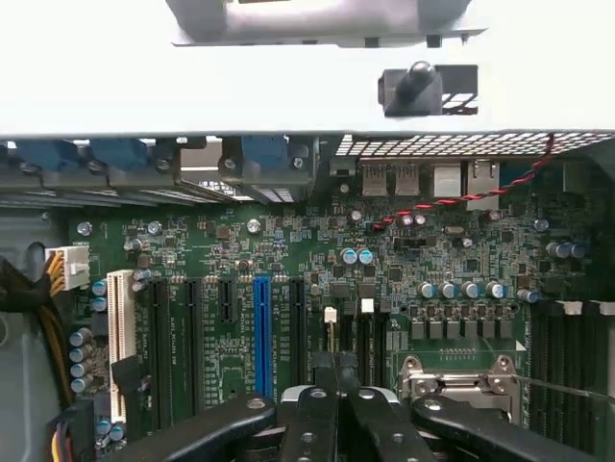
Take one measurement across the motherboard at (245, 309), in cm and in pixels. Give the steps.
Actual span ≈ 27.6 cm
Opposite edges: (74, 314), (538, 303)
Span in pixels = √((538 - 74)² + (314 - 303)²) = 464 px
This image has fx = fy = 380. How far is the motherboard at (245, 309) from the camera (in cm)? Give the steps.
Depth = focal length × actual span / span in pixels = 380 × 27.6 / 464 = 22.6 cm
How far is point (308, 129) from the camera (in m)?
0.073
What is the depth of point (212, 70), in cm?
7.2
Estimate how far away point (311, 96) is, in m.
0.073
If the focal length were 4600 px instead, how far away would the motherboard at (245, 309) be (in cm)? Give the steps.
Depth = focal length × actual span / span in pixels = 4600 × 27.6 / 464 = 273.6 cm
